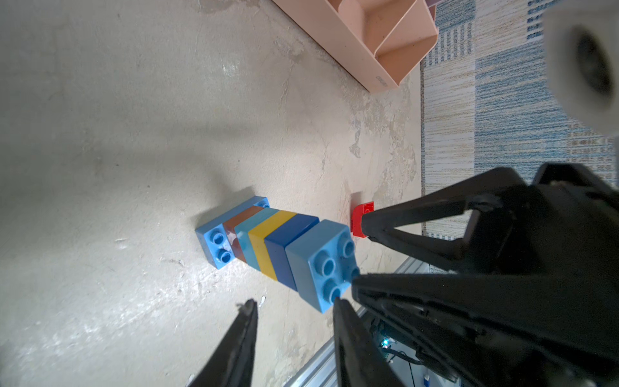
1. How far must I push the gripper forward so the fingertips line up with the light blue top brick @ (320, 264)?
1.3 centimeters
